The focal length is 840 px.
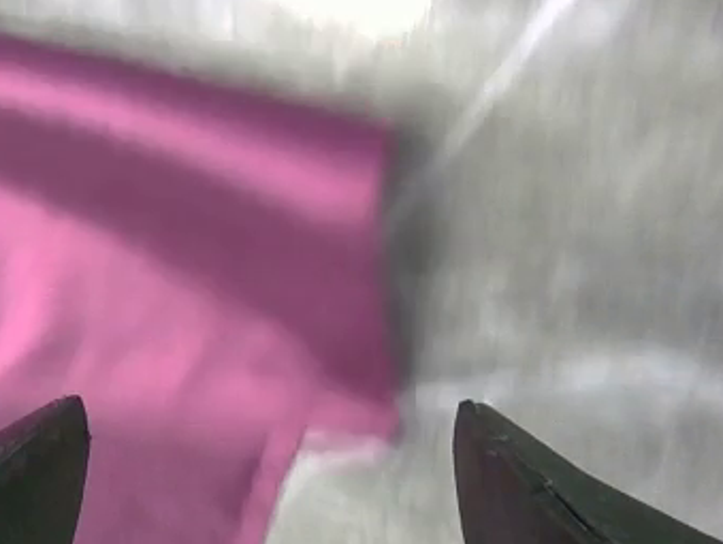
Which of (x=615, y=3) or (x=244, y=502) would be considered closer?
(x=615, y=3)

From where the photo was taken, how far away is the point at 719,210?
0.198 m

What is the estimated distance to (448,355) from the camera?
0.223 m

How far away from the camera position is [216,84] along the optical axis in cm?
22.0

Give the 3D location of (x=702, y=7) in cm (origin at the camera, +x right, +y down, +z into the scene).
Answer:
(7.3, -5.7, 18.9)

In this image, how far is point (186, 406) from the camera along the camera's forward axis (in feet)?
0.812

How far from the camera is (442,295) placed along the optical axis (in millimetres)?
220

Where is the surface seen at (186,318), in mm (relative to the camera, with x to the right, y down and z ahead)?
(-51, 14, 240)

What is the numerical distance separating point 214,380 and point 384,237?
6.8cm

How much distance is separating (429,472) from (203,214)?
0.095 m

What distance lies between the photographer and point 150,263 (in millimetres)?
238

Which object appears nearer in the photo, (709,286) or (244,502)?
(709,286)

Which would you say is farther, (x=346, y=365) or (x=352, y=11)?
(x=346, y=365)

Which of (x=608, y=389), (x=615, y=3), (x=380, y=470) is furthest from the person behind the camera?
(x=380, y=470)

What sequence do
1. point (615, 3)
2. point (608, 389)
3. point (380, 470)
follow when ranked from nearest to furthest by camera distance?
point (615, 3)
point (608, 389)
point (380, 470)

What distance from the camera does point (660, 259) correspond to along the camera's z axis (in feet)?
0.669

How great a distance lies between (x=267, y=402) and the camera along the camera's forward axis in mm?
240

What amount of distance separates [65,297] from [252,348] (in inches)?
2.44

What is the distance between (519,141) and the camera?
8.09 inches

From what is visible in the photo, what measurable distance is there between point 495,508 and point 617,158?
11.0 centimetres

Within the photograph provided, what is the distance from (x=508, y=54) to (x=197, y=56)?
3.13 inches

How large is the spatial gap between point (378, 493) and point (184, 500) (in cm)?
6.3

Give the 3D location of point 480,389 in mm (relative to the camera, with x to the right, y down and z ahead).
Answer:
(31, 31, 223)
